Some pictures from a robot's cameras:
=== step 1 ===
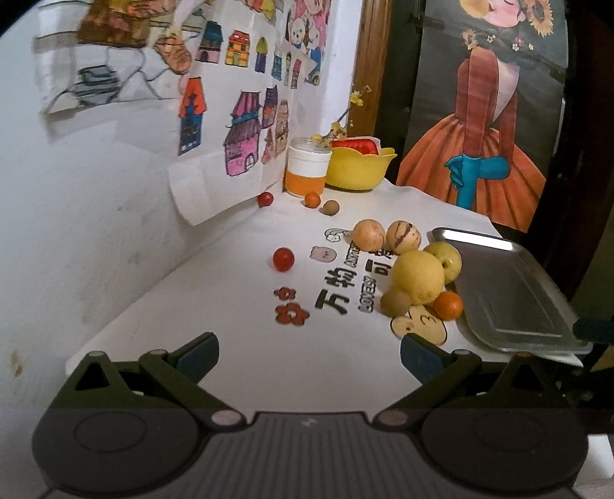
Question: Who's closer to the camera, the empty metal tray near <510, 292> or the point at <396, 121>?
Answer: the empty metal tray near <510, 292>

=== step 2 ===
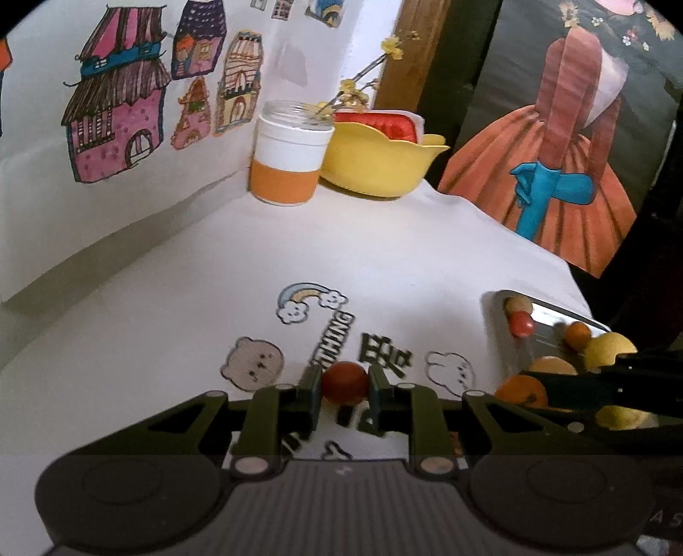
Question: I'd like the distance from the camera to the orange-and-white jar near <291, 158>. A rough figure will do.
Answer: 302 mm

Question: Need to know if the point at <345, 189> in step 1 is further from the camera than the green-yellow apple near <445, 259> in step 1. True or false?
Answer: true

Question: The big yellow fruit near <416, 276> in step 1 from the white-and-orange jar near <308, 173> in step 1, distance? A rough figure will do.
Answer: 324 mm

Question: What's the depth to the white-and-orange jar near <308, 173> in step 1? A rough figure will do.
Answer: 512 mm

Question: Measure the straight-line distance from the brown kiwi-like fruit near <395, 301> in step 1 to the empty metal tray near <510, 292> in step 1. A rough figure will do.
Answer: 218 mm

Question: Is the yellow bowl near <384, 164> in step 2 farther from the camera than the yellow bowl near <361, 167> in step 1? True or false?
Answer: false

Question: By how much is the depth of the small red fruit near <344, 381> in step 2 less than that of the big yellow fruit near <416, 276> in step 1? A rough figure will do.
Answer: 119 mm

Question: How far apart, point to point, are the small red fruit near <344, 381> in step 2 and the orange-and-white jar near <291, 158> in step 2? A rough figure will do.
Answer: 245 mm

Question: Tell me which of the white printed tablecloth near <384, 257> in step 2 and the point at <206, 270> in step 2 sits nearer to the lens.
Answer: the point at <206, 270> in step 2

